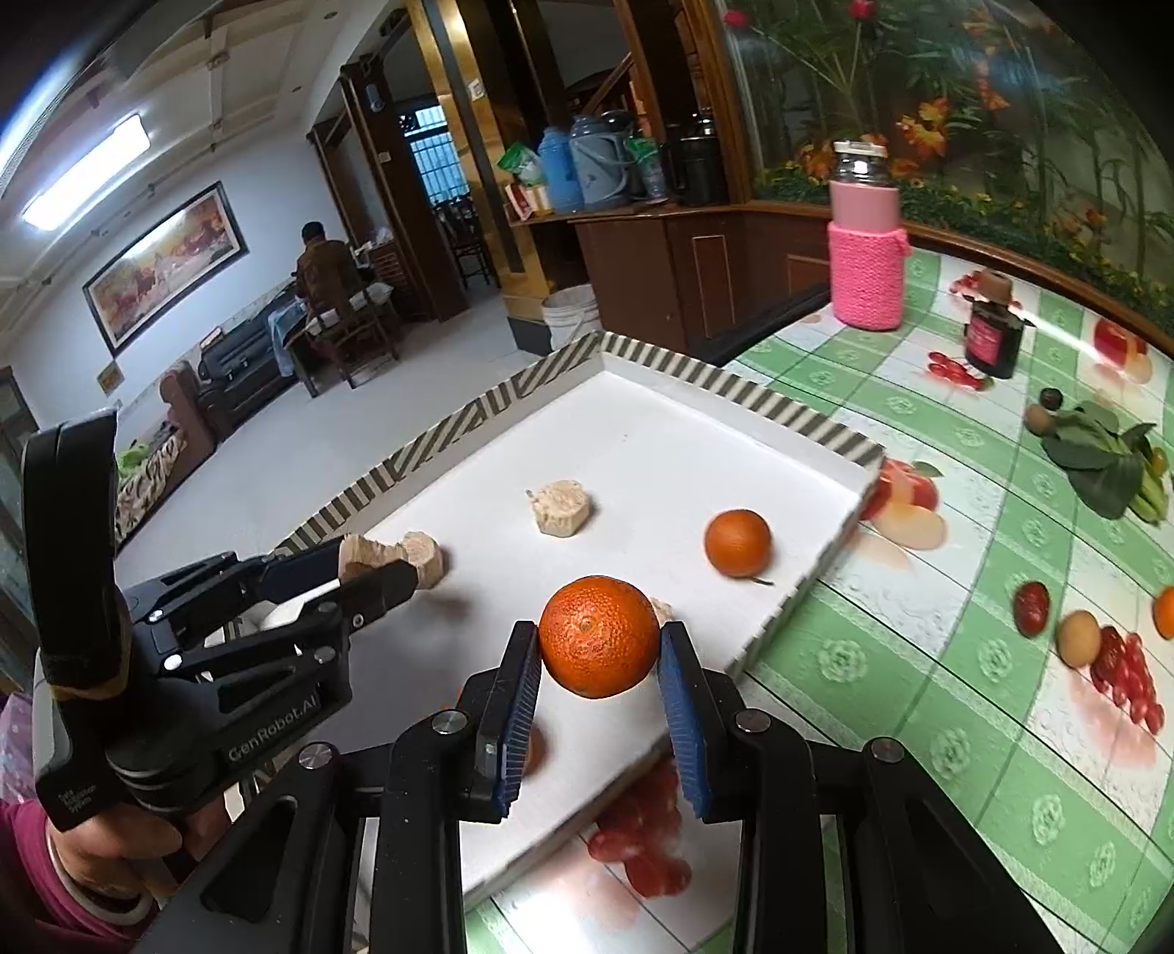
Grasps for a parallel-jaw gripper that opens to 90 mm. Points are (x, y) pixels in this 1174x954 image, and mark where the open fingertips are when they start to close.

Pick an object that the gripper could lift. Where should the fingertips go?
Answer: [[518, 530], [609, 498]]

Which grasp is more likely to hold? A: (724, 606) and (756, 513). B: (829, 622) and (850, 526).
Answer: A

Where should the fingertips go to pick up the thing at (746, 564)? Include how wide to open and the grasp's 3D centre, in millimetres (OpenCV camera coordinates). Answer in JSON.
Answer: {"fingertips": [[675, 568], [792, 534]], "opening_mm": 61, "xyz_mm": [68, 13, 204]}

